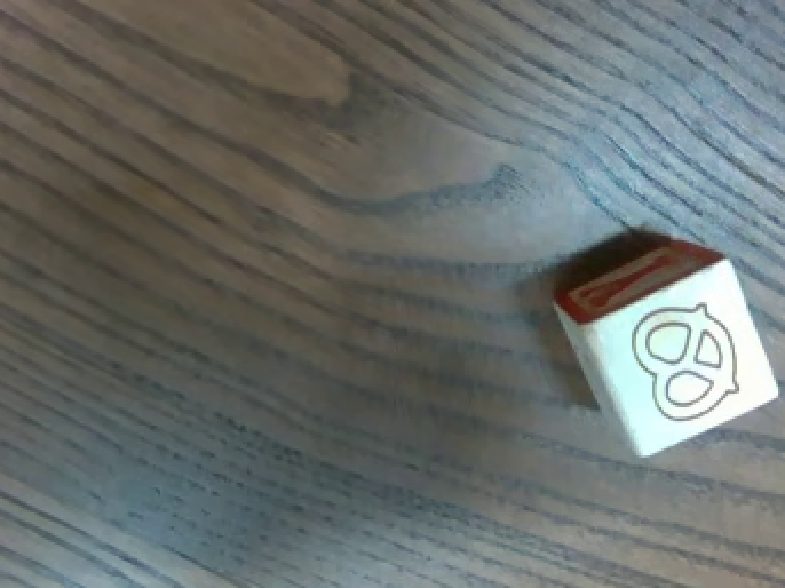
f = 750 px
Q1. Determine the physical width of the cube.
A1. 3.1 cm

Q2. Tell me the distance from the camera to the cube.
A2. 13.8 cm

